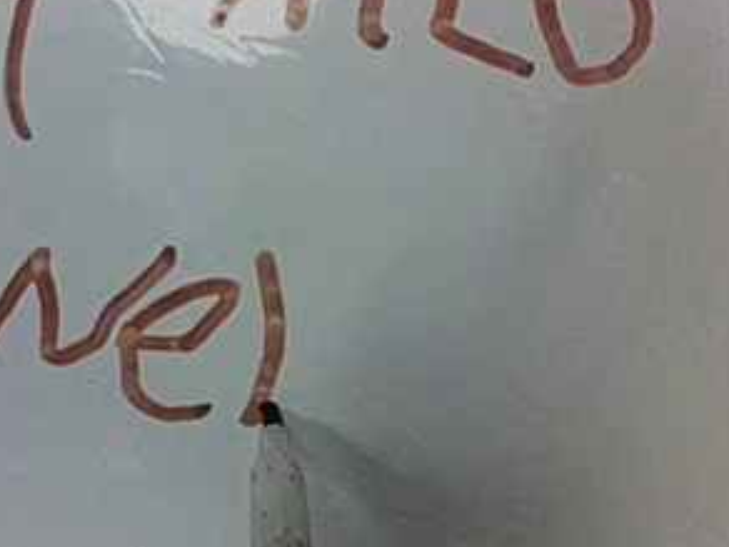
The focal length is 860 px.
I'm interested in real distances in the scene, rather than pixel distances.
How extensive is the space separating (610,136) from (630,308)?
2.6 cm

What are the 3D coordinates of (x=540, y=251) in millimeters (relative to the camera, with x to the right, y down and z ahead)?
(26, -3, 125)

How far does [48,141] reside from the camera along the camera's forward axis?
124 millimetres

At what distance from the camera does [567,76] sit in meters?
0.118

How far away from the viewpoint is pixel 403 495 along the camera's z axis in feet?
0.451

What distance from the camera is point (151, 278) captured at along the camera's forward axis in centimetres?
12.9

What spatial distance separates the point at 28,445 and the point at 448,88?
0.092 metres

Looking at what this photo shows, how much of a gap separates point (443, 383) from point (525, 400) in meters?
0.013

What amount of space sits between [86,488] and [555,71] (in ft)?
0.337

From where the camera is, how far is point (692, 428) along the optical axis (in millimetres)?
132

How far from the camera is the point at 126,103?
0.401 ft

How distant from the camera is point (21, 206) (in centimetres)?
12.7

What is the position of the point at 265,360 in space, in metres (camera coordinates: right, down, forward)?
(-0.015, 0.014, 0.132)

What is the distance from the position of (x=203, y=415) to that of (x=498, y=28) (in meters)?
0.075

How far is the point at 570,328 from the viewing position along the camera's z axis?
128 millimetres

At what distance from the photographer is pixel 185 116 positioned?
0.122 metres

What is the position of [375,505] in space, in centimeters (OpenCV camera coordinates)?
(0.2, 3.8, 13.8)

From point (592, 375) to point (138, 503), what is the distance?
0.079 metres
